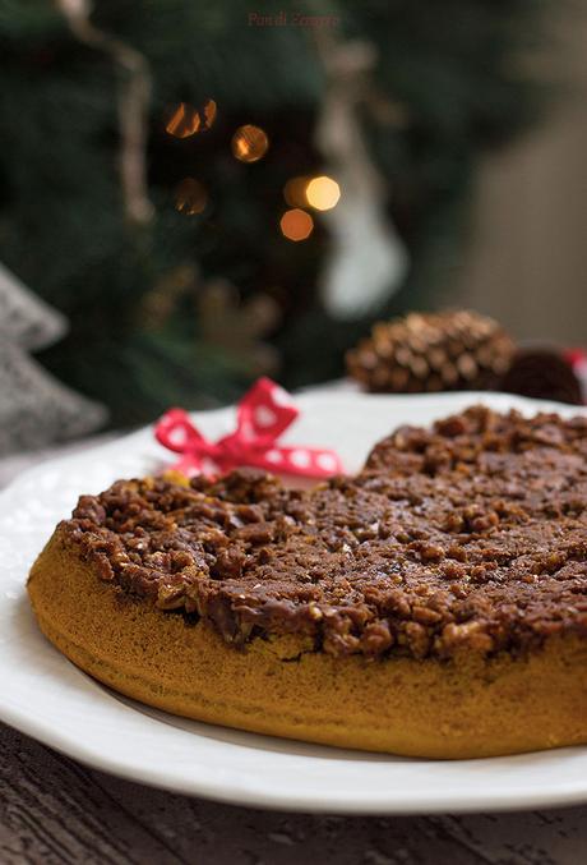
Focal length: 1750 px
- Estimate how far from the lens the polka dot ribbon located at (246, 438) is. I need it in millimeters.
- 704 millimetres
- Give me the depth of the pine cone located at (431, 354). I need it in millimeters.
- 858 millimetres
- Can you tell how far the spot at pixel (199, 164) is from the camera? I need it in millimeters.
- 962 millimetres
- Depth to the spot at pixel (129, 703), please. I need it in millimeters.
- 553 millimetres
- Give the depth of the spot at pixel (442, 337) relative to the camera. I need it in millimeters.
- 863 millimetres
